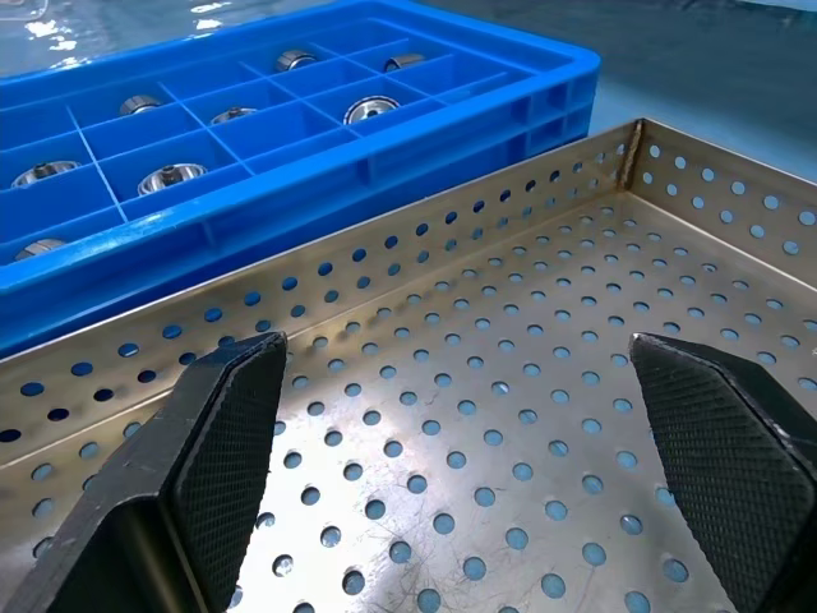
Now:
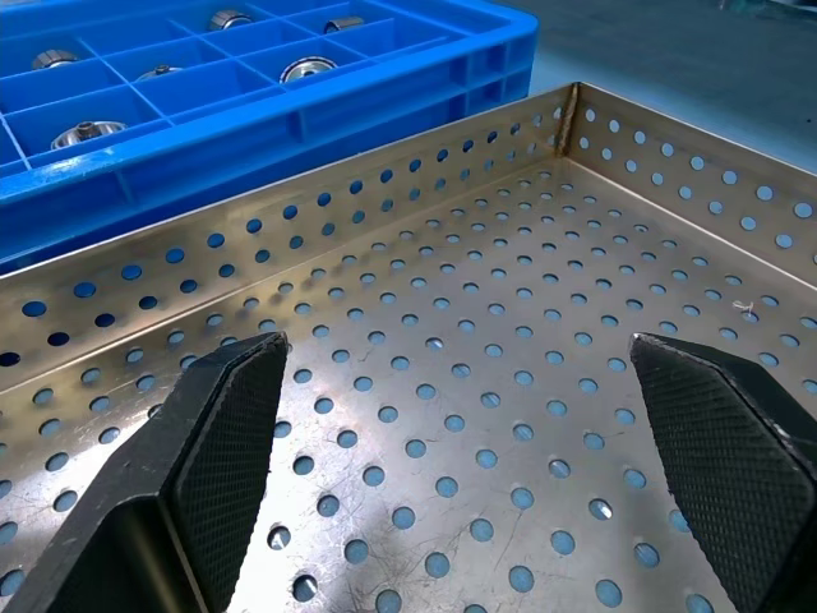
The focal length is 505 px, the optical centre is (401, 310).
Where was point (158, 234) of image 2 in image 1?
[239, 279]
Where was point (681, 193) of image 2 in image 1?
[752, 231]
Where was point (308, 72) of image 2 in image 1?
[371, 111]
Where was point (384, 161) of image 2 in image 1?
[449, 204]
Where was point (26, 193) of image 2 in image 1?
[125, 245]
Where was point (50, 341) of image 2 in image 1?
[139, 378]
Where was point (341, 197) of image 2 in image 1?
[407, 239]
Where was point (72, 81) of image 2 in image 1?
[154, 125]
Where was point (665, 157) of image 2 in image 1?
[735, 195]
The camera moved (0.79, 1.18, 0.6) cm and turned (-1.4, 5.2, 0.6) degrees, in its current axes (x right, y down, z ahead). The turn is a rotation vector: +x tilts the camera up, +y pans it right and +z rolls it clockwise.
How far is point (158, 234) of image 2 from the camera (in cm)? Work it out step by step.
Match in image 1: (239, 279)
Lens distortion: small
Corrected for the turn = (239, 279) rotated by (1.4, -5.2, -0.6) degrees = (186, 267)
Parallax in y = 267 - 234 = 33 px
Pixels from centre = 267 - 310 = -43 px
Depth = (focal length × move down - pixels from centre × move ahead) / parallax = (505 × 1.18 - (-43) × 0.6) / 33 = (595.9 - (-25.8)) / 33 = 621.7 / 33 = 18.8 cm
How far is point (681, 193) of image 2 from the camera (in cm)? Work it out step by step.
Match in image 1: (752, 231)
Lens distortion: small
Corrected for the turn = (752, 231) rotated by (1.4, -5.2, -0.6) degrees = (688, 220)
Parallax in y = 220 - 193 = 27 px
Pixels from centre = 220 - 310 = -90 px
Depth = (focal length × move down - pixels from centre × move ahead) / parallax = (505 × 1.18 - (-90) × 0.6) / 27 = (595.9 - (-54)) / 27 = 649.9 / 27 = 24.1 cm
